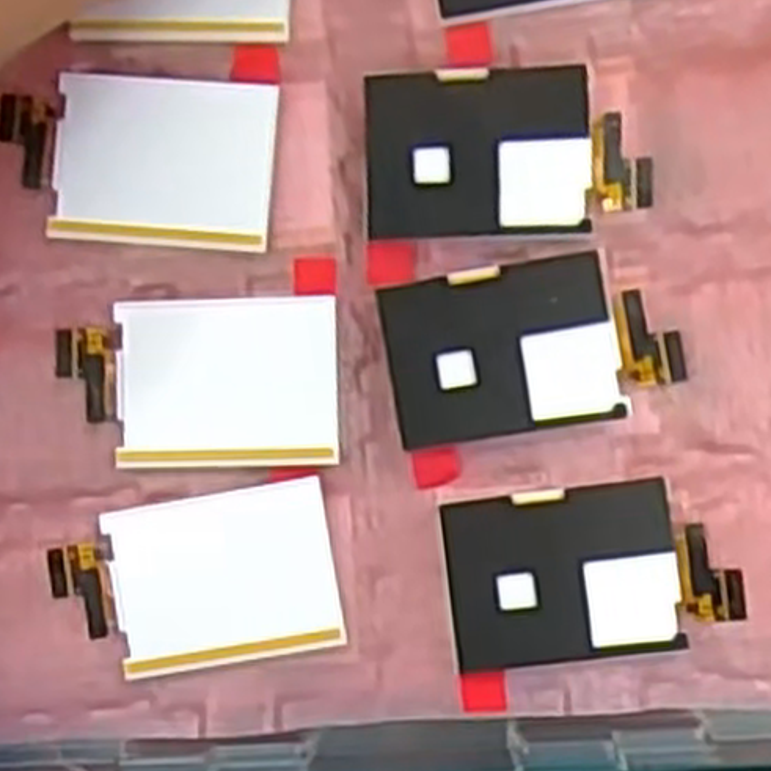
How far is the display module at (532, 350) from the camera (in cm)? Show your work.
Endpoints: (391, 389), (682, 338)
Physical size ≈ 6.0 cm
Apparent size = √((682 − 391)² + (389 − 338)²) = 295 px
Focal length ≈ 1260 px
Depth = focal length × physical size / apparent size = 1260 × 6.0 / 295 = 25.6 cm
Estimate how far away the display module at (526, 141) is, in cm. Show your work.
Endpoints: (366, 172), (653, 163)
Physical size ≈ 5.9 cm
Apparent size = √((653 − 366)² + (172 − 163)²) = 287 px
Depth = focal length × physical size / apparent size = 1260 × 5.9 / 287 = 25.9 cm
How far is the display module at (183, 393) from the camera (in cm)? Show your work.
Endpoints: (66, 375), (338, 368)
Physical size ≈ 5.7 cm
Apparent size = √((338 − 66)² + (375 − 368)²) = 272 px
Depth = focal length × physical size / apparent size = 1260 × 5.7 / 272 = 26.4 cm
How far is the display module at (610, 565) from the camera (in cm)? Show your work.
Endpoints: (451, 610), (742, 576)
Physical size ≈ 5.9 cm
Apparent size = √((742 − 451)² + (610 − 576)²) = 293 px
Depth = focal length × physical size / apparent size = 1260 × 5.9 / 293 = 25.4 cm
